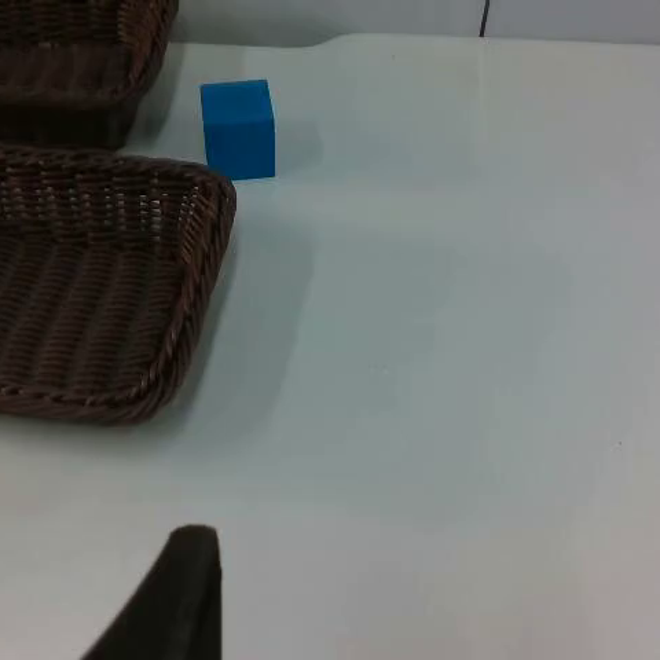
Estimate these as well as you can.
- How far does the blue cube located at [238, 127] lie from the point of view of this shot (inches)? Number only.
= 22.5
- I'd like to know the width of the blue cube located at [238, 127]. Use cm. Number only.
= 4.8
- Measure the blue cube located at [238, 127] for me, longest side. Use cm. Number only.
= 6.8
